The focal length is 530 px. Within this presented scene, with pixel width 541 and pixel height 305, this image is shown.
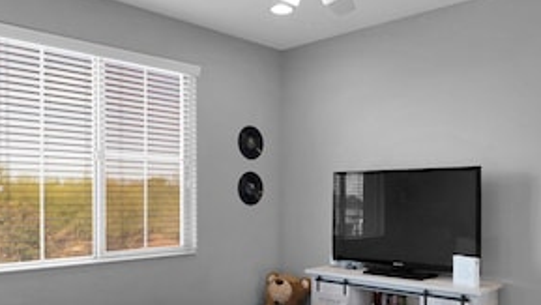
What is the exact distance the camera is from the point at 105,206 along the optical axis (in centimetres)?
380

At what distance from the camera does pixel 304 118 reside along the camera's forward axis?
478cm

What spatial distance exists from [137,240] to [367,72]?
2223mm

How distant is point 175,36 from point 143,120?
71 cm

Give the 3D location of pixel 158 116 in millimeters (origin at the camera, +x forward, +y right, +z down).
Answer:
(4160, -843, -258)

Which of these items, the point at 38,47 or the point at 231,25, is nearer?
the point at 38,47

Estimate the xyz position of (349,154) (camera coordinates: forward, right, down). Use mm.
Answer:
(4413, 664, 25)

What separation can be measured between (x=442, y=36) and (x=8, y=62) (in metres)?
2.90

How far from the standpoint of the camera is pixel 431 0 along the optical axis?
3754 millimetres

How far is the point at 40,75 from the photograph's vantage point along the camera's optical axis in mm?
3550

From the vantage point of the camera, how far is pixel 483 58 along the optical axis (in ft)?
11.9

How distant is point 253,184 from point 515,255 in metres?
2.20

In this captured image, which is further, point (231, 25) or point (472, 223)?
point (231, 25)

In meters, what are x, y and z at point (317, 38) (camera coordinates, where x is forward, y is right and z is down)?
(4.66, 0.42, -0.97)

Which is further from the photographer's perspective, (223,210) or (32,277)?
(223,210)

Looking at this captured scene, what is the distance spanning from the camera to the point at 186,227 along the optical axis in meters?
4.26

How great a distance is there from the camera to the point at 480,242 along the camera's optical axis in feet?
11.0

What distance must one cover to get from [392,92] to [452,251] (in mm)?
1347

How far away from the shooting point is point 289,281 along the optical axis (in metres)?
4.37

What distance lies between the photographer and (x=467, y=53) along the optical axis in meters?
3.72

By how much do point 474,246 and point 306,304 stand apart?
1734 millimetres
